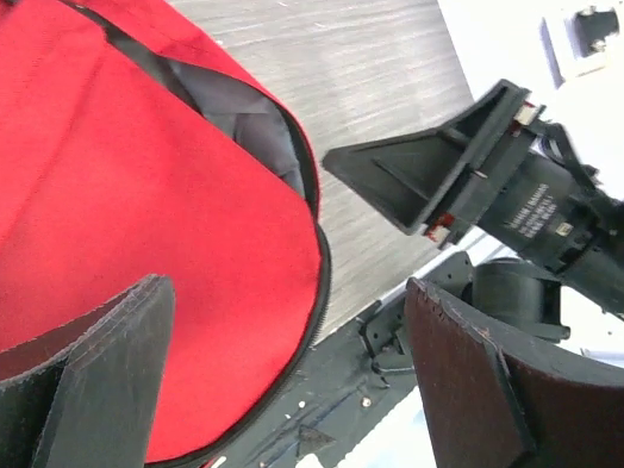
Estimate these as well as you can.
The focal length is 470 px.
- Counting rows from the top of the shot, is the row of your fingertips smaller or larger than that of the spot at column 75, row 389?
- The row number is smaller for the fingertips.
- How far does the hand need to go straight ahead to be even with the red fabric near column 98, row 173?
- Around 0.113 m to go.
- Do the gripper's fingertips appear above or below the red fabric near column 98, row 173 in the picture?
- The gripper's fingertips appear below the red fabric near column 98, row 173 in the picture.
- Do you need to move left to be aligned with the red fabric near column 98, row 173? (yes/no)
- yes
